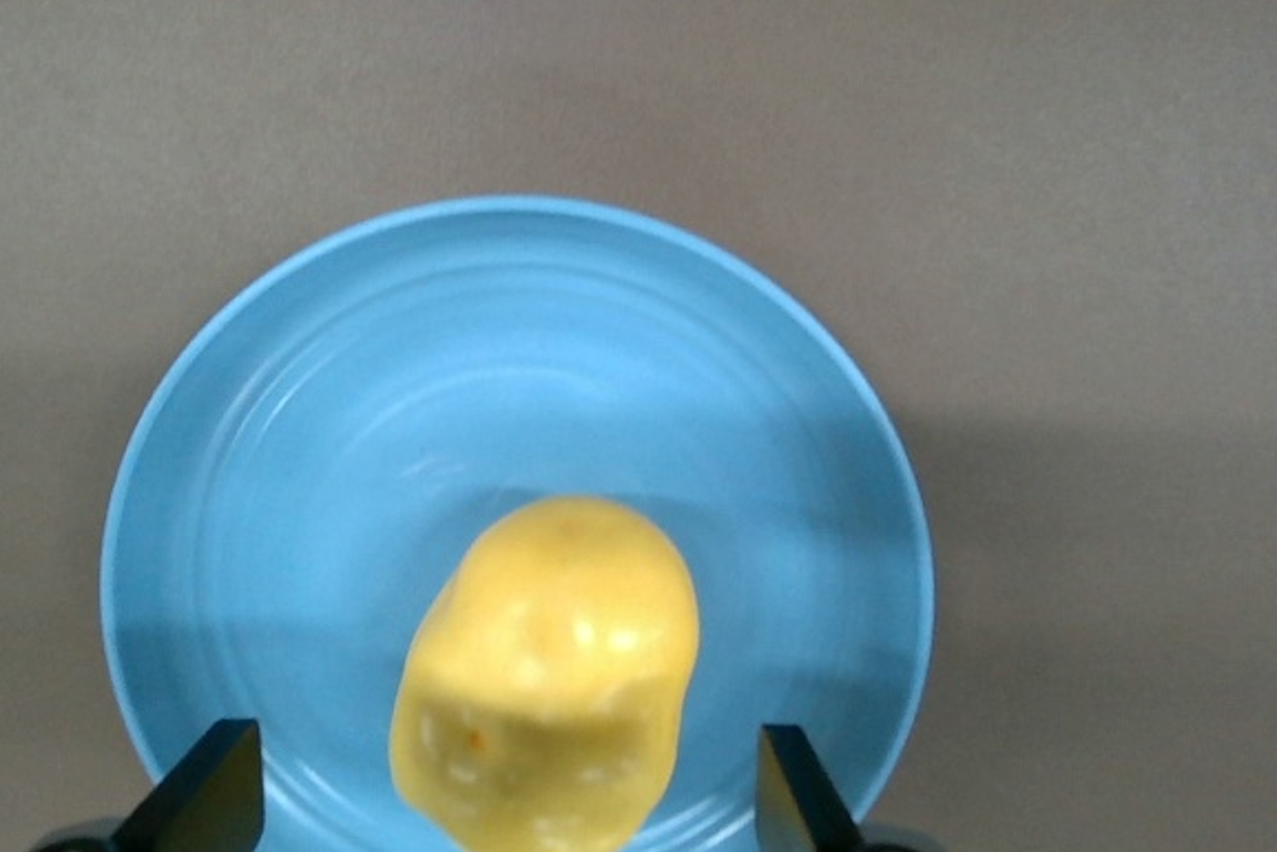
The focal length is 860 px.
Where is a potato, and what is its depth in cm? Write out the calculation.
Location: (549, 687)
Edge pixels: (454, 840), (660, 530)
Size in the image = √((660 − 454)² + (840 − 530)²) = 372 px
Physical size ≈ 8.3 cm
Distance = focal length × physical size ÷ size in the image = 860 × 8.3 ÷ 372 = 19.2 cm
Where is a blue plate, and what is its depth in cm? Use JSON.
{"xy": [304, 474], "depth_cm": 21.6}
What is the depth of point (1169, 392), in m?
0.223
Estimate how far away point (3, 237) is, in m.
0.216
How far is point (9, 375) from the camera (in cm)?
22.2
